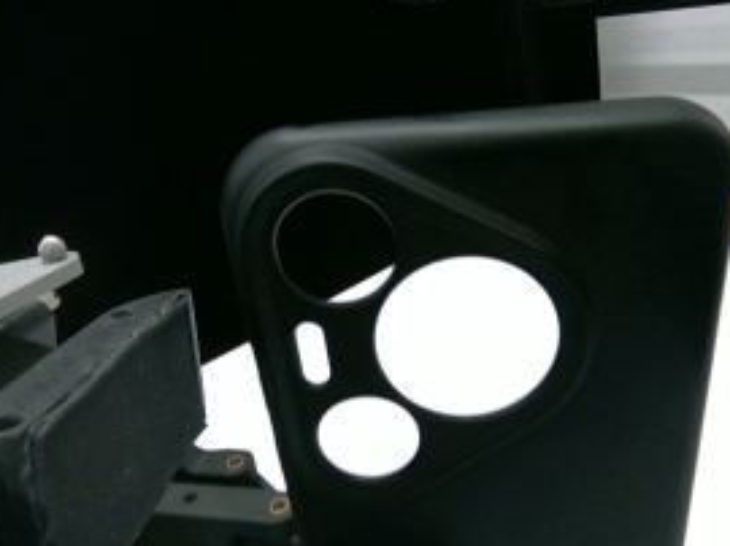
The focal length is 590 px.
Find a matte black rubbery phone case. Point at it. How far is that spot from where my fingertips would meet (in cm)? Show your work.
Where the fingertips would meet: at (469, 306), depth ~ 11.2 cm
Matte black rubbery phone case: at (577, 190), depth ~ 7.3 cm
Forward = object depth - fingertip depth = 7.3 - 11.2 = -3.9 cm
Right of the fingertips ~ 1.0 cm
Down from the fingertips ~ -1.7 cm
Distance = sqrt(forward**2 + right**2 + down**2) = sqrt((-3.9)**2 + 1.0**2 + (-1.7)**2) = 4.4 cm
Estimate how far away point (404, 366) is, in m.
0.084
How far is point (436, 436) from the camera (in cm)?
8.5
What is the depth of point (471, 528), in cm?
9.1
